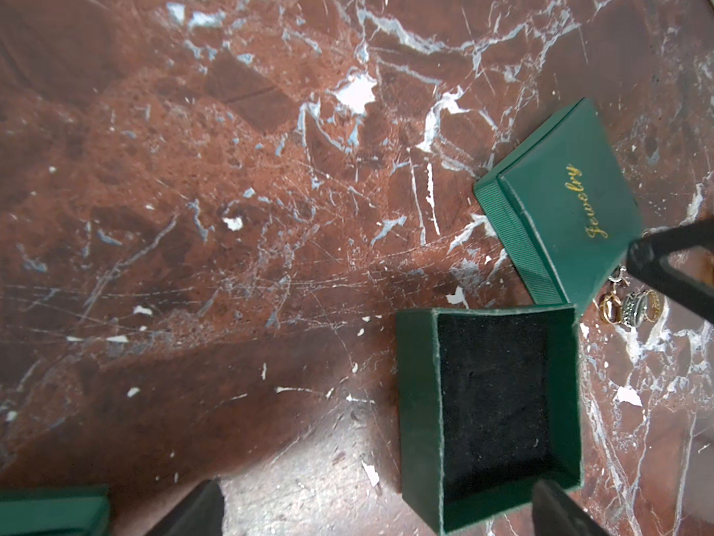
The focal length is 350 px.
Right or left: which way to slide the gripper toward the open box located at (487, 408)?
right

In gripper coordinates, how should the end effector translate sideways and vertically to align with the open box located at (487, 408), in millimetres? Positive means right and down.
[51, 28]

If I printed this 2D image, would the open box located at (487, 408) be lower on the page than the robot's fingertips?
no

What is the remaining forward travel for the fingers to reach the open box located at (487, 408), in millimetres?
63

